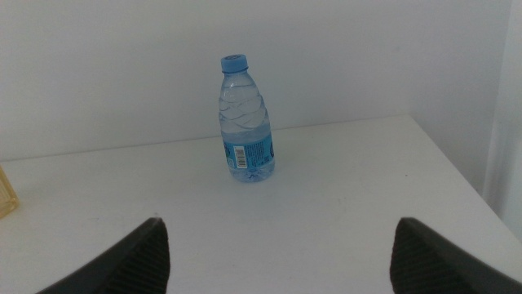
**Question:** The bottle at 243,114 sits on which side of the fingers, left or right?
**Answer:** left

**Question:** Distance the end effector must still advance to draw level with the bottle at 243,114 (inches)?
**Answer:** ~13.2 inches

